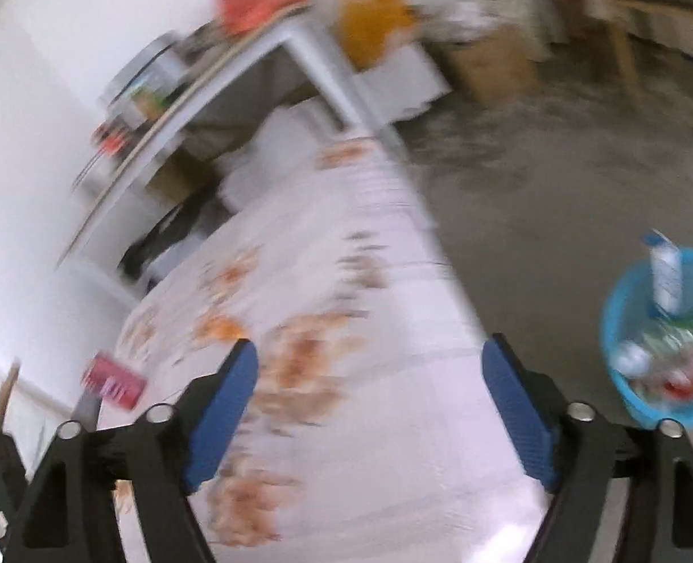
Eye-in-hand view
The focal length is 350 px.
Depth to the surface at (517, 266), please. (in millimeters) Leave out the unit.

760

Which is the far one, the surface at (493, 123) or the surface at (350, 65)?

surface at (350, 65)

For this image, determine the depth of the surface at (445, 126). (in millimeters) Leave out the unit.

1324

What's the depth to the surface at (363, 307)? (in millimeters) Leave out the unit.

282

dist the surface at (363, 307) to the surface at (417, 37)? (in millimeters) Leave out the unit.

1588

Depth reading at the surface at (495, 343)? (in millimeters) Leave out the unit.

98

